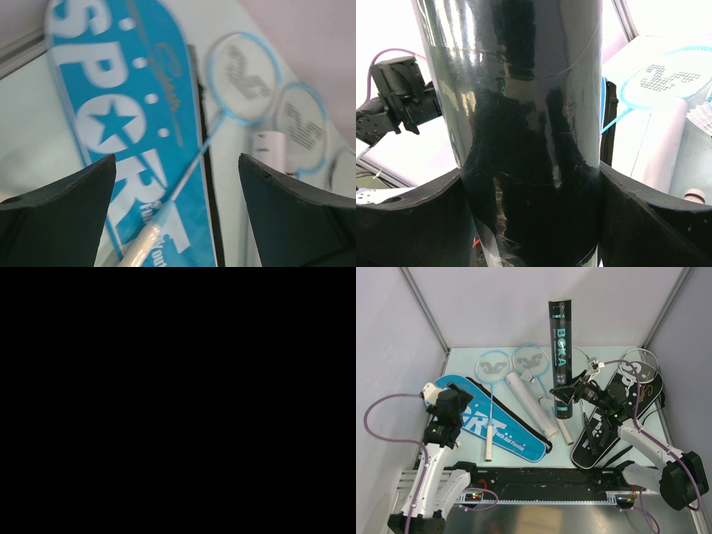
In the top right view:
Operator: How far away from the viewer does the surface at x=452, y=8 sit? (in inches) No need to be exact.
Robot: 2 inches
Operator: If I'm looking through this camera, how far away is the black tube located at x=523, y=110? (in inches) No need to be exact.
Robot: 3 inches
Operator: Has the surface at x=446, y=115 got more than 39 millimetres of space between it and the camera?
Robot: Yes
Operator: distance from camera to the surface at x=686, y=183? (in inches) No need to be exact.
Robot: 14 inches
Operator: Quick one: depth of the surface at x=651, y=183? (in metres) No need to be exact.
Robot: 0.35 metres
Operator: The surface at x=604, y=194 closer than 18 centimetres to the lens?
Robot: Yes
